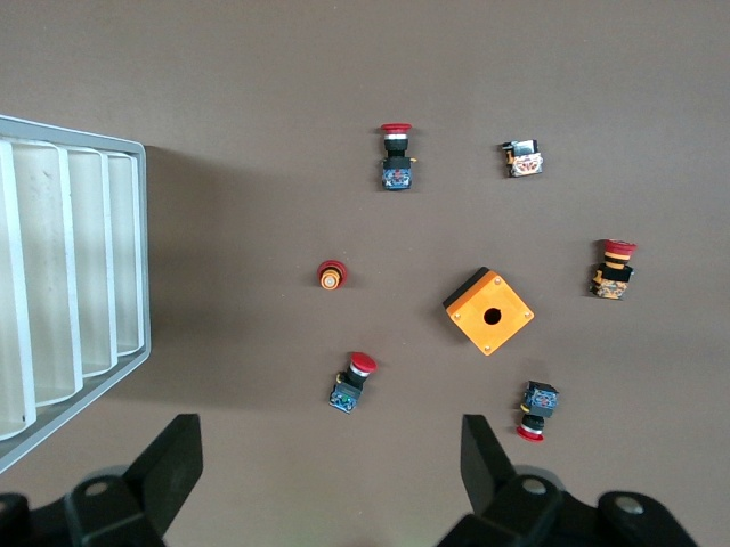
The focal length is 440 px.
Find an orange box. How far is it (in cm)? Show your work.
Pixel: (485, 308)
Edge pixels: (463, 332), (511, 289)
Size in pixels = √((511 − 463)² + (332 − 289)²) = 64 px
Real size ≈ 7.8 cm
Depth = focal length × real size / size in pixels = 440 × 7.8 / 64 = 53.6 cm
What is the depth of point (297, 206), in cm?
57.1
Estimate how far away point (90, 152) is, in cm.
45.9
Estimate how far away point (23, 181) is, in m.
0.391
